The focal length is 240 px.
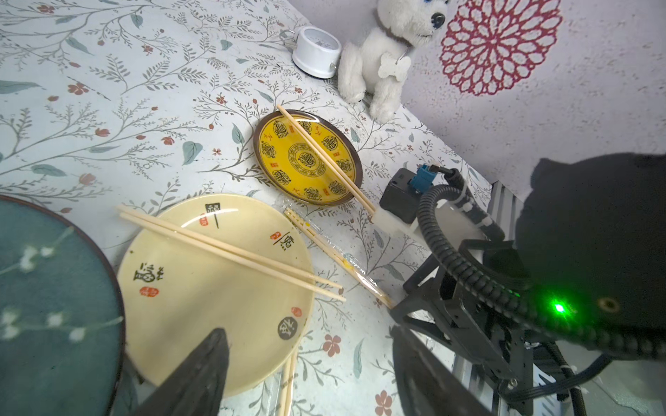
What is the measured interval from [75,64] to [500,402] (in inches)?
22.41

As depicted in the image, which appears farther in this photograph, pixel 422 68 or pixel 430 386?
pixel 422 68

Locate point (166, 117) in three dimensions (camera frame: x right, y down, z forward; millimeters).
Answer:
(-189, -96, 253)

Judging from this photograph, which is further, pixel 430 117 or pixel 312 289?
pixel 430 117

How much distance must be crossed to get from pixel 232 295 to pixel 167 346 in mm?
52

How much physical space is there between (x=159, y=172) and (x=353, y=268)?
0.716 ft

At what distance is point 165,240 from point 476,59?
578 mm

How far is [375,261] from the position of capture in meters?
0.282

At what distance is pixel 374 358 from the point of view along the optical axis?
8.93 inches

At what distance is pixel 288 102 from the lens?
36.5cm

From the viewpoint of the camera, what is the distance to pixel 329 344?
21.4cm

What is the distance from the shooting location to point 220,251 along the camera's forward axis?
0.199 m

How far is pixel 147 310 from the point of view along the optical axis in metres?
0.158

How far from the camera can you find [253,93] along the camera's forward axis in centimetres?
34.0

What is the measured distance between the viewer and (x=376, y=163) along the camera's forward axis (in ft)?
1.271

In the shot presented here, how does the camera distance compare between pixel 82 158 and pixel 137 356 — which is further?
pixel 82 158

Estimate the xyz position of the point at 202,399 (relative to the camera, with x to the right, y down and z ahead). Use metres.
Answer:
(-0.039, 0.054, 0.069)
